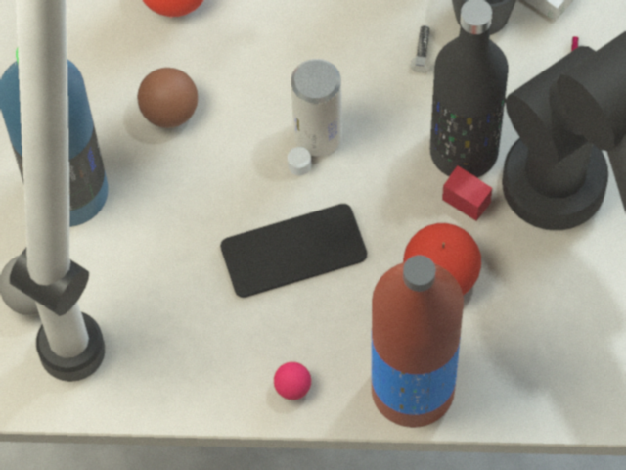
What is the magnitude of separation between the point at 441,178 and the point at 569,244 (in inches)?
6.18

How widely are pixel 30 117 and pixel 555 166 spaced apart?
0.634 m

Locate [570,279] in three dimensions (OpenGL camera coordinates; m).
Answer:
(0.275, -0.047, -2.486)

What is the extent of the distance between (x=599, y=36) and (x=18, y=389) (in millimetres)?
753

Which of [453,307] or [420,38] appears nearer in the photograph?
[453,307]

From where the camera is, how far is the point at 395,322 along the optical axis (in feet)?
7.219

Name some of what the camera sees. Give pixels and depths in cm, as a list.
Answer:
- bottle [415, 342]: 220.6 cm
- can [317, 107]: 244.0 cm

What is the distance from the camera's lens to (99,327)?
8.003 feet

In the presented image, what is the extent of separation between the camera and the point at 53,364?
2.420 m

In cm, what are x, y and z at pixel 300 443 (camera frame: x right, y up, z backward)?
(-1.3, -21.6, -242.8)

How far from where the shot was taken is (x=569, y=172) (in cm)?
243.1

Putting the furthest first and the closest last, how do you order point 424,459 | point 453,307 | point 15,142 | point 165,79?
point 424,459 > point 165,79 > point 15,142 > point 453,307

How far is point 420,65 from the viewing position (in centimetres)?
257.4

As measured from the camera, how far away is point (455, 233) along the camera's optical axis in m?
2.432

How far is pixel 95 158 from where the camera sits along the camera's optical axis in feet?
7.991

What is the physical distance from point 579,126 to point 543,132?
96mm

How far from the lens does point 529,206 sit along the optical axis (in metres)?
2.483

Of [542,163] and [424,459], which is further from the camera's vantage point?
[424,459]
